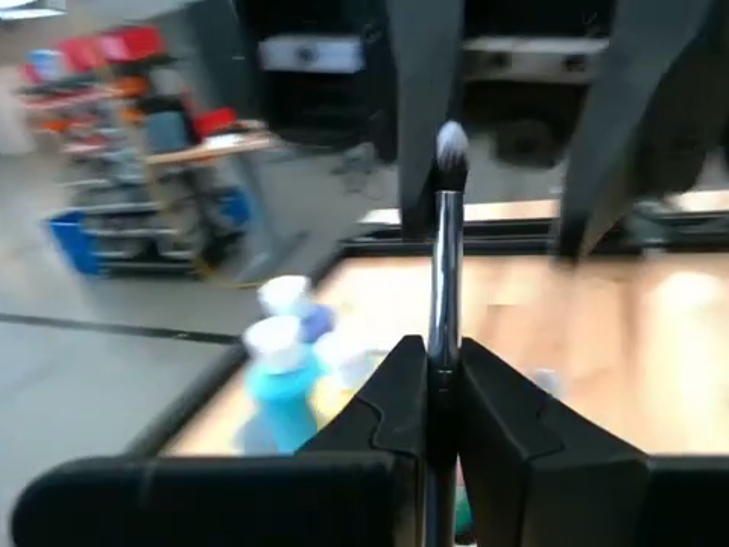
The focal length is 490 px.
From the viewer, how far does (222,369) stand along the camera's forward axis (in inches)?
21.14

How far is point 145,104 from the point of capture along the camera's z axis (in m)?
2.55

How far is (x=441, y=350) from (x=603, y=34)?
9.8 cm

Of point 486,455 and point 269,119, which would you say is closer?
point 486,455

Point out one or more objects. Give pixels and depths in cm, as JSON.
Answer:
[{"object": "thin dark-handled brush", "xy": [444, 257], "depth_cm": 9.1}]

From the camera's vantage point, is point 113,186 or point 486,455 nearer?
point 486,455

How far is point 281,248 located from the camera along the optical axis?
10.381ft

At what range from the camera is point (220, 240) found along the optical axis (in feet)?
10.47

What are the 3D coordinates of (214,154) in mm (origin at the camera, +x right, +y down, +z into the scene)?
(-703, -564, 2374)

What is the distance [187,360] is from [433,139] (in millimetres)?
2328

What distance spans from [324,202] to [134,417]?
221.5cm

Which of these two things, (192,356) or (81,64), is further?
(81,64)

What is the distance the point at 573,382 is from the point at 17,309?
3736 mm

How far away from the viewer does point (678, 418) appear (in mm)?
351

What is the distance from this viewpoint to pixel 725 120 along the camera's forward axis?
0.12 meters

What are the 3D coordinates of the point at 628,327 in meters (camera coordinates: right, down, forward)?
(0.252, 0.052, 0.454)

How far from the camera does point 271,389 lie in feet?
0.89

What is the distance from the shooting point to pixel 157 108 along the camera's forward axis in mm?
2505
